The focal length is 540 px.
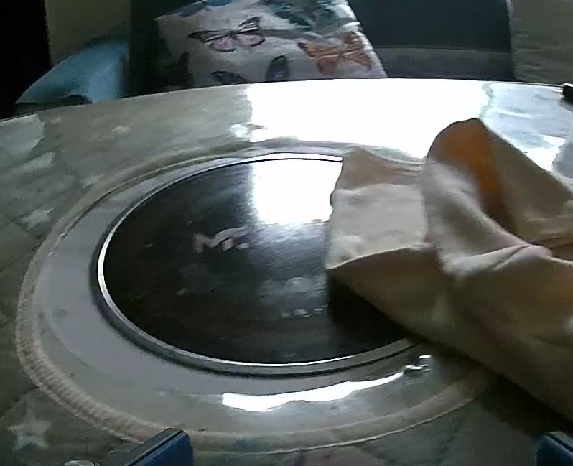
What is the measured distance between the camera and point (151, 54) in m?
1.673

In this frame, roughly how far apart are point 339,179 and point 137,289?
6.39 inches

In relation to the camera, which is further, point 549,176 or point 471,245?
point 549,176

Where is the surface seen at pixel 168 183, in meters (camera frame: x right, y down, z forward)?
(-0.090, -0.039, 0.403)

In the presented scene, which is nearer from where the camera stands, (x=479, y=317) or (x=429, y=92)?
(x=479, y=317)

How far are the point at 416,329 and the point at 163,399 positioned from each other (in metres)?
0.120

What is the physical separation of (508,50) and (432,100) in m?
1.574

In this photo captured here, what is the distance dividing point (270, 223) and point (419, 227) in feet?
0.310

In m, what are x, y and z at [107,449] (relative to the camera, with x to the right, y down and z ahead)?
(-0.074, 0.083, 0.194)

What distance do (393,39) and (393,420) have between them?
1.839m

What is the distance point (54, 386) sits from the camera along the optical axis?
0.225 metres

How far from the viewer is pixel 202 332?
0.851 feet

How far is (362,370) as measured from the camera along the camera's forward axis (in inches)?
9.02

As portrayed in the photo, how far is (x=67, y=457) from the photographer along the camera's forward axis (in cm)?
19.1

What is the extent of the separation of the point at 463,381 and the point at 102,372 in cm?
16.6

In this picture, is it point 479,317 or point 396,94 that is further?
point 396,94

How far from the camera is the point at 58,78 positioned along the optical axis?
1.290 metres

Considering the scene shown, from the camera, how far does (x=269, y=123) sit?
0.504m

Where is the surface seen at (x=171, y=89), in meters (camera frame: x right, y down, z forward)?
(-0.360, -0.444, 1.589)

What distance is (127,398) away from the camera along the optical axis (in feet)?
0.726

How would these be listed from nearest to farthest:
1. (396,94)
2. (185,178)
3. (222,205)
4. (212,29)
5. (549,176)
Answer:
(549,176), (222,205), (185,178), (396,94), (212,29)

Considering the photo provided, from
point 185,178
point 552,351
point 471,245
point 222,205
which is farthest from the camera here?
point 185,178

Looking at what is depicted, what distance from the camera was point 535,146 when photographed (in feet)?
1.494
